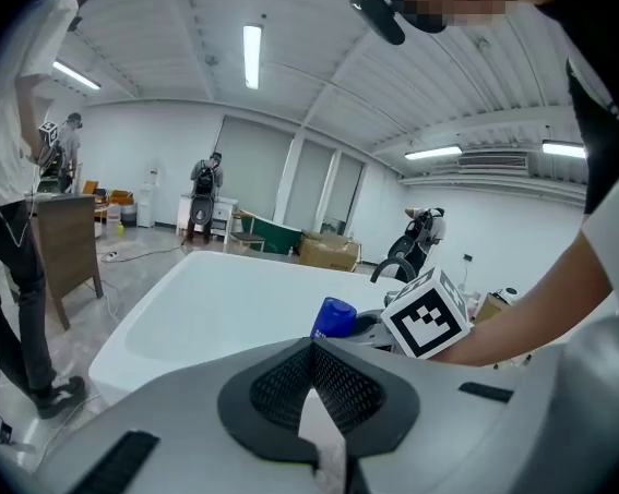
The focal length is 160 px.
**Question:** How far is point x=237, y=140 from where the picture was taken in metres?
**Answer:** Somewhere near 3.02 meters.

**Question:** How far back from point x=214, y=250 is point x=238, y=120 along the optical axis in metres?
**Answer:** About 0.48 meters further away.

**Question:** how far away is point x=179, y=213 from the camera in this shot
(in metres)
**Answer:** It's 2.50 meters away.

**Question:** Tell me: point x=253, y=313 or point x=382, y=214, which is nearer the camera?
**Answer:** Should be point x=253, y=313.

